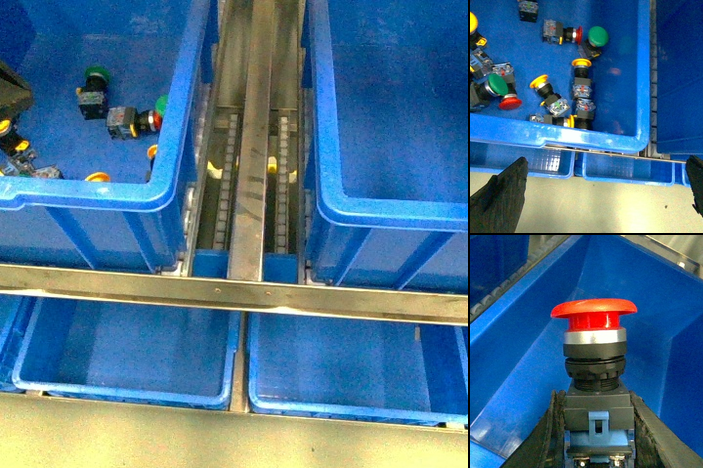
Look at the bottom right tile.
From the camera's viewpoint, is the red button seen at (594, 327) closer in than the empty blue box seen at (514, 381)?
yep
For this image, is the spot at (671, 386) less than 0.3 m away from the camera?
nope
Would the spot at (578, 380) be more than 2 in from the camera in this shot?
yep
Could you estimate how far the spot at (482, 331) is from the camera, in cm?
About 19.8 cm from the camera.
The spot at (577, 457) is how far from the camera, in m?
It's about 0.080 m away.
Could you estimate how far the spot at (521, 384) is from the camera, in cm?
Roughly 34.2 cm from the viewpoint.
